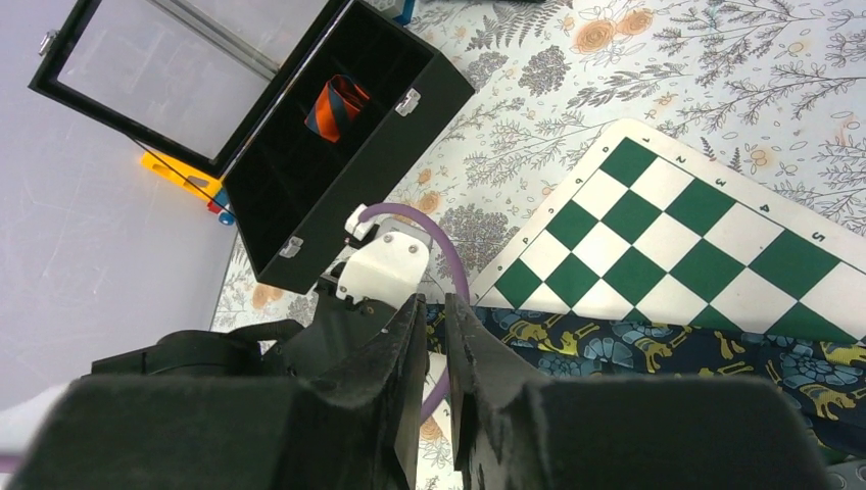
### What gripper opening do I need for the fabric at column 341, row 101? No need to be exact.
Something like 5 cm.

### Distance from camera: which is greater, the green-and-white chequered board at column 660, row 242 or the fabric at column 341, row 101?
Farther: the fabric

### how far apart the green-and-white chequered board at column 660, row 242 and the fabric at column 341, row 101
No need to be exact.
Approximately 40 cm.

